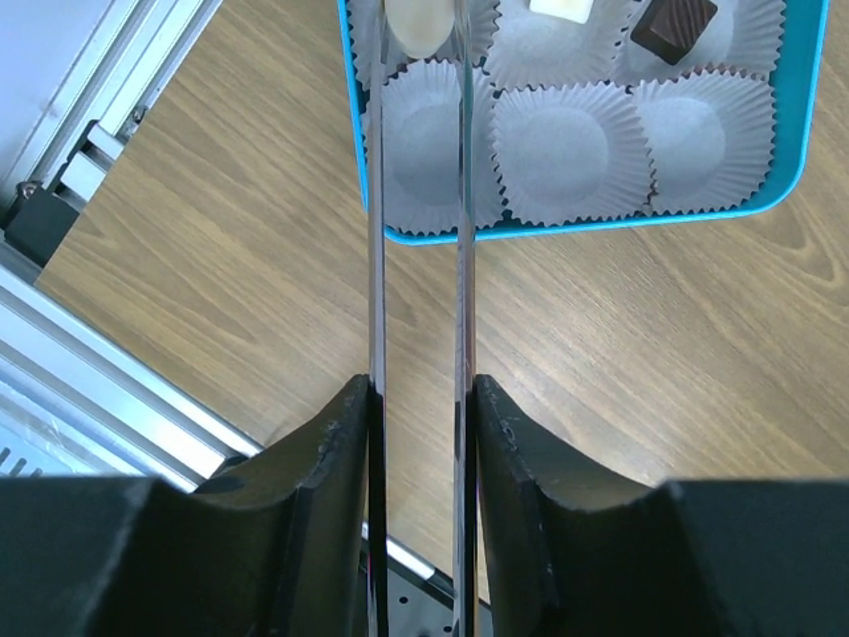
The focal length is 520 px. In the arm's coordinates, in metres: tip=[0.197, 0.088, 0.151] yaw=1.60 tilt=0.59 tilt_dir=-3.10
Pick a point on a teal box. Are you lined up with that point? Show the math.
Teal box: pixel (793, 78)
Going straight down, the gripper lands at: (427, 278)
Offset right in the picture ~ 0.154 m
Offset up in the picture ~ 0.095 m
Picture right, in the arm's axes = (cos(yaw), sin(yaw)) = (cos(1.60), sin(1.60)) = (-0.029, 1.000)
Picture up, in the arm's axes = (-sin(yaw), cos(yaw)) = (-1.000, -0.029)
Move = offset right * picture right + offset up * picture up = 0.154 * (-0.029, 1.000) + 0.095 * (-1.000, -0.029) = (-0.099, 0.151) m
New position = tip + move = (0.197, 0.088) + (-0.099, 0.151) = (0.098, 0.239) m
Length of the move = sqrt((-0.099)**2 + 0.151**2) = 0.181 m
Lined up (within 0.02 m)? 0.181 >= 0.02, so no
